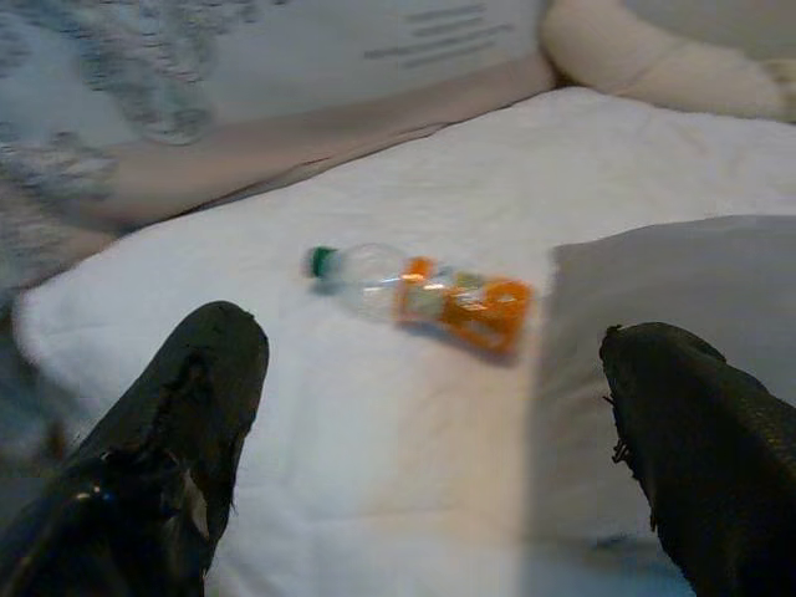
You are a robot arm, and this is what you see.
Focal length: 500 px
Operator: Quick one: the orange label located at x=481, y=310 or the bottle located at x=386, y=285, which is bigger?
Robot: It'd be the bottle.
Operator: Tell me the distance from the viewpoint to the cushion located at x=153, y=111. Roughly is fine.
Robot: Roughly 52 centimeters from the viewpoint.
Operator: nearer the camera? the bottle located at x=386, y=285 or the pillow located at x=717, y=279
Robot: The pillow sits closer.
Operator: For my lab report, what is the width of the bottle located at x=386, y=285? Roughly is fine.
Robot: My estimate is 5 centimeters.
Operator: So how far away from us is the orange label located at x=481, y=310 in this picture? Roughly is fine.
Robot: The orange label located at x=481, y=310 sits about 36 centimeters away.
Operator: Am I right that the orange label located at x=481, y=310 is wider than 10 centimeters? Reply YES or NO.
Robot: NO
